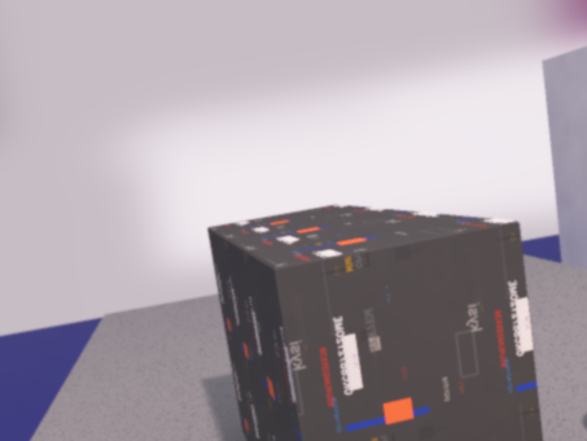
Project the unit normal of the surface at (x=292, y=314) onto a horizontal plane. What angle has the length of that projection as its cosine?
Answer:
0°.
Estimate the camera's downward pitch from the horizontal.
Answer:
5°.
